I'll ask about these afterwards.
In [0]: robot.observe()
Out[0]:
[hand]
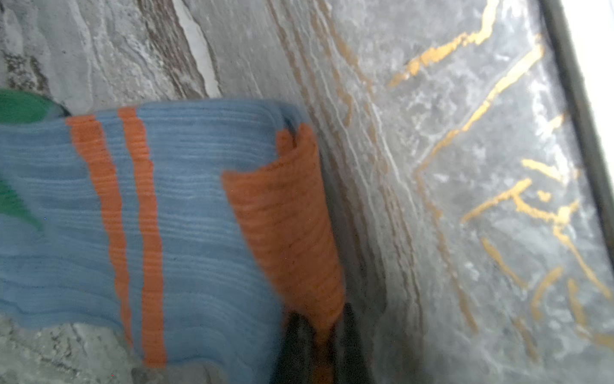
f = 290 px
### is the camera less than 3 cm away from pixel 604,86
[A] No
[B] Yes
[A]

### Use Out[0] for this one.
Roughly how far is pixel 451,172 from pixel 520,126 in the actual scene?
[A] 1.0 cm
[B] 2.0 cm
[B]

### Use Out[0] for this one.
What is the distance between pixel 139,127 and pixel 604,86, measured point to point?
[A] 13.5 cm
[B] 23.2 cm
[A]

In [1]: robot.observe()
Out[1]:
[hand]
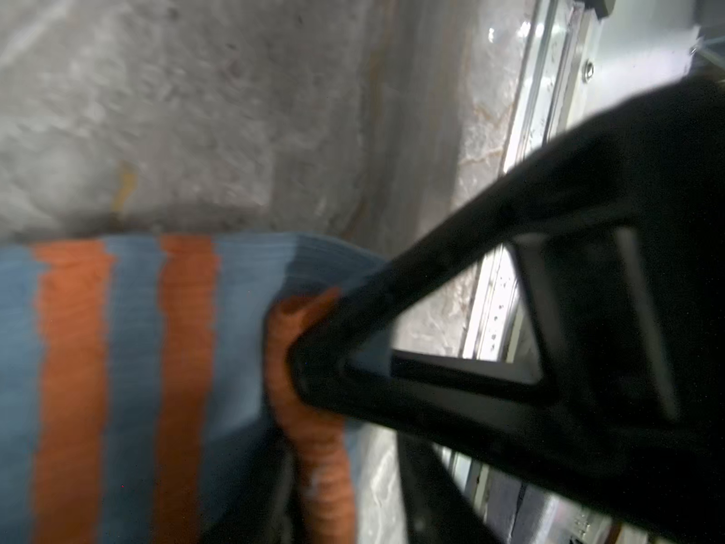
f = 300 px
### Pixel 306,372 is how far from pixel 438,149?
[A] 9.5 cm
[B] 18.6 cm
[A]

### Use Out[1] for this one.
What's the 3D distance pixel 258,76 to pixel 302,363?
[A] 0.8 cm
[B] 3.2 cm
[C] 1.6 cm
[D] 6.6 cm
[D]

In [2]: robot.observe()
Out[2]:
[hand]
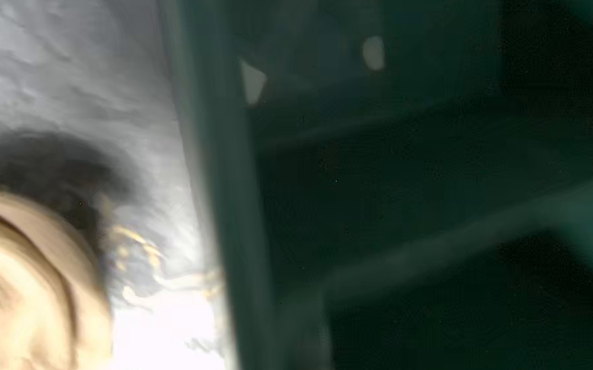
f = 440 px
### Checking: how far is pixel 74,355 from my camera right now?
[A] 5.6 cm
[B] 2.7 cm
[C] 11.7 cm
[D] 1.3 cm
[C]

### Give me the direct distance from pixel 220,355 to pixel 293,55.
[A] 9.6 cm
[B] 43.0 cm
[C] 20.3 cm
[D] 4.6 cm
[A]

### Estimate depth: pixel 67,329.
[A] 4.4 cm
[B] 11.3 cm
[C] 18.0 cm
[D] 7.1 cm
[B]

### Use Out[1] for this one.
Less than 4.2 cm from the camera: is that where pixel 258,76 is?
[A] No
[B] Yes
[A]

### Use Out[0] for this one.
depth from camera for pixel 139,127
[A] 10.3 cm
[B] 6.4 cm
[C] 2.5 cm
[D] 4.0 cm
[A]

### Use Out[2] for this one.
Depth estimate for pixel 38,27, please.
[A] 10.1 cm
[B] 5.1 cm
[A]

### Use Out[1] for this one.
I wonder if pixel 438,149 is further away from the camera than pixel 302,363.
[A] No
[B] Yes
[B]

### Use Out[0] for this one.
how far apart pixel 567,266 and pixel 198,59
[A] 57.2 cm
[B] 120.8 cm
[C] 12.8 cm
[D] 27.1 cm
[C]

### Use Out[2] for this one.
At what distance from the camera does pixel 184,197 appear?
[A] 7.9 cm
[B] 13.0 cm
[B]

